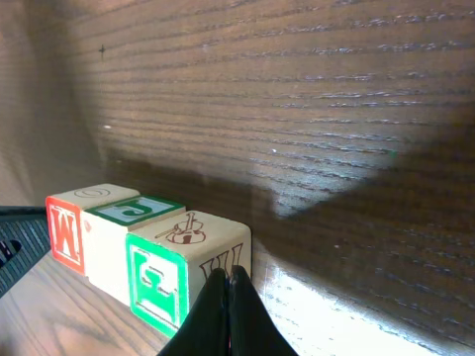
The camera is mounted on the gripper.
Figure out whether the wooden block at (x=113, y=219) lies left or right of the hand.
Left, that's it.

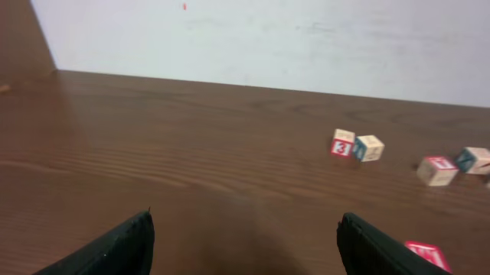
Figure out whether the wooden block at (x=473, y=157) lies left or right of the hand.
Right, that's it.

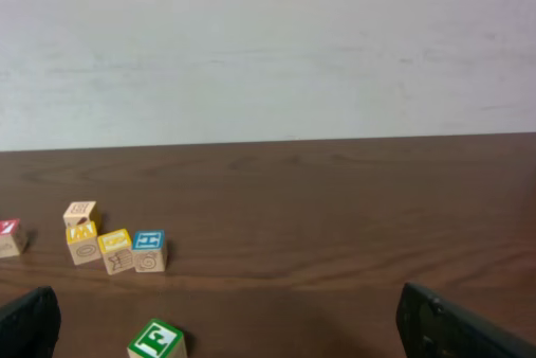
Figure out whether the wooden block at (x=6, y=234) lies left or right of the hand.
Left, that's it.

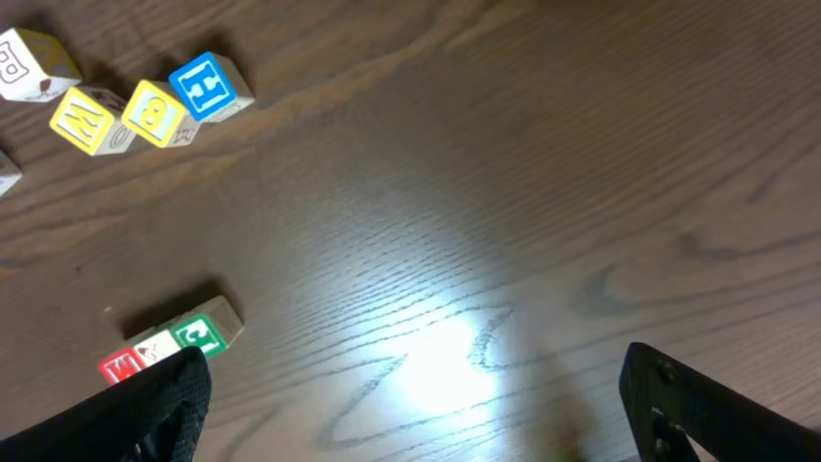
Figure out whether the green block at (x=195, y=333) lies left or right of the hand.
Left, that's it.

